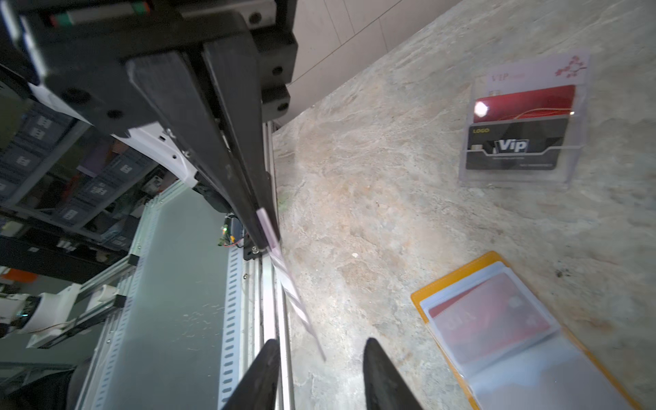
The sideways direction that takes the gripper toward the dark red card at (x=525, y=103) is right.
As seen in the photo, from the pale vip card at (x=532, y=72) the gripper is off to the left.
Horizontal side of the black vip card at (x=511, y=149) where the fingertips appear: left
the on-screen vertical direction for getting the black vip card at (x=511, y=149) to the pale vip card at (x=532, y=72) is up
